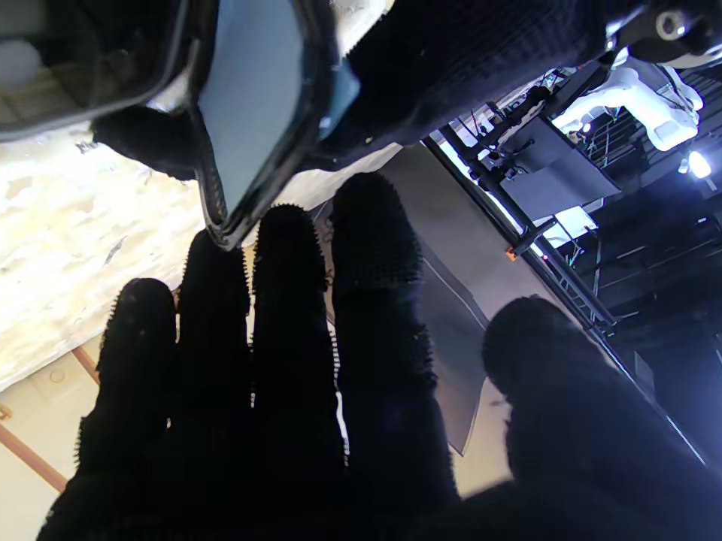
Input: distance camera the white pill at (0, 61)
(in centimeters)
Output: From the viewpoint of this photo, the white pill at (0, 61) is 8.1 centimeters away.
Input: How far into the scene is the spot at pixel (674, 333), counting from the camera, in centimeters?
Output: The scene depth at the spot at pixel (674, 333) is 302.9 centimeters.
Input: hey which is further back, the spot at pixel (40, 77) or the spot at pixel (669, 364)
Output: Measured from the camera, the farther of the spot at pixel (40, 77) and the spot at pixel (669, 364) is the spot at pixel (669, 364).
